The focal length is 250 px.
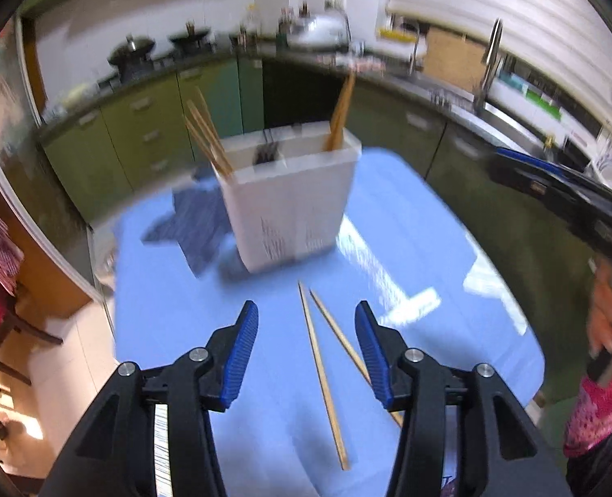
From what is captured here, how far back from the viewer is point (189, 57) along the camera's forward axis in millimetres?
1043

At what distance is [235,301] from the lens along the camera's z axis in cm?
30.2

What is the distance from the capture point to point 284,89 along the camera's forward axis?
1072mm

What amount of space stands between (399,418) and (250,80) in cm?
161.8

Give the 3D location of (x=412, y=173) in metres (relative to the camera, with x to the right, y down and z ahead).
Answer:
(0.232, -0.162, 0.491)

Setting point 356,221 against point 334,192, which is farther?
point 356,221

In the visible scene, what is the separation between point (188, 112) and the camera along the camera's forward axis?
124.2cm

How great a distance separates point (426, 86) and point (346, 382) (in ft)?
3.431

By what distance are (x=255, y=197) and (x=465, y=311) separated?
322 millimetres

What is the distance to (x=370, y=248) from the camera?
36.2 cm

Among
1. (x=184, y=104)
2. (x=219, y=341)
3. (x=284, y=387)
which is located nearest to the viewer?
(x=219, y=341)

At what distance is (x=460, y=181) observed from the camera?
0.690 m

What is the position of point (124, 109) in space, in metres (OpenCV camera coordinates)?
(-0.982, -0.749, 0.931)

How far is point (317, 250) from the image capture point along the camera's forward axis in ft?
1.138

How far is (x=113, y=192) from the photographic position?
1211mm

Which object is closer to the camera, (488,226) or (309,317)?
(309,317)

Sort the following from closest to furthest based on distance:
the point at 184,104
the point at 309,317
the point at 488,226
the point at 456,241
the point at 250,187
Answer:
1. the point at 250,187
2. the point at 309,317
3. the point at 456,241
4. the point at 488,226
5. the point at 184,104

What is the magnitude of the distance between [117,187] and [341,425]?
5.502 ft

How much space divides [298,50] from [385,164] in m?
1.073

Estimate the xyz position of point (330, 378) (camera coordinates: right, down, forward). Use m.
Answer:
(0.027, 0.145, 0.251)

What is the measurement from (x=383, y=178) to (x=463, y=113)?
0.469m

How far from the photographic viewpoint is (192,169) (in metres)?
1.562

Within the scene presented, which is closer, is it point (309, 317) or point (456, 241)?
point (309, 317)
